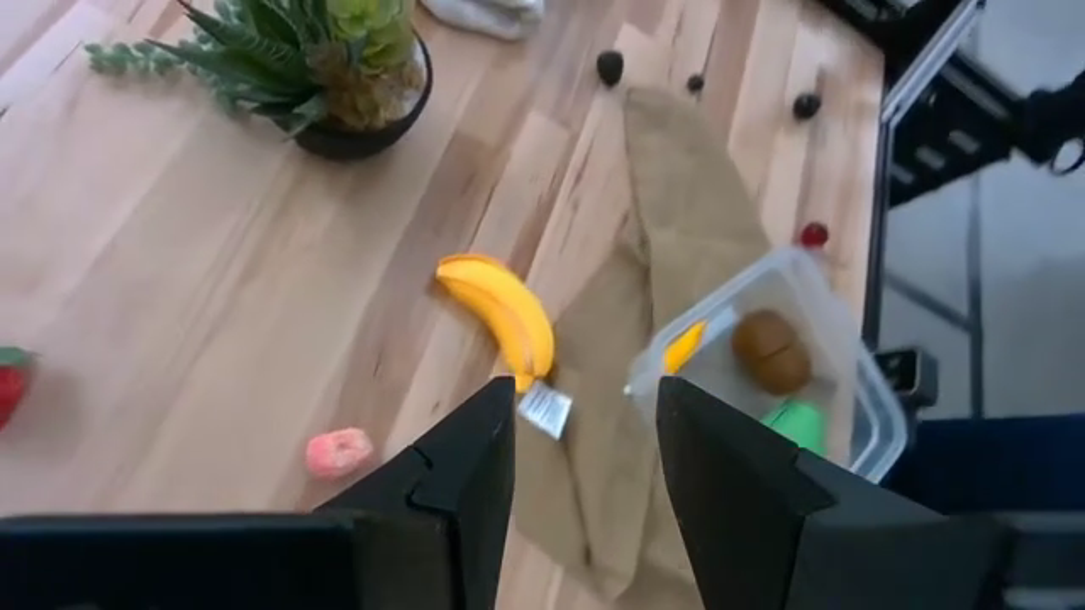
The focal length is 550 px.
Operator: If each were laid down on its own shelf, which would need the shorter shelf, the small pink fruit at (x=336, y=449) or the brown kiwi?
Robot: the small pink fruit
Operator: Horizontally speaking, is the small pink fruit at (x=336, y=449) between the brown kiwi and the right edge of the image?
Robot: no
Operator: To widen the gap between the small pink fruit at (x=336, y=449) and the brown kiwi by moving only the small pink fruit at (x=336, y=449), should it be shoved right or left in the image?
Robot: left
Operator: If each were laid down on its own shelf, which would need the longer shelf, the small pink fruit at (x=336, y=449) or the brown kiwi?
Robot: the brown kiwi
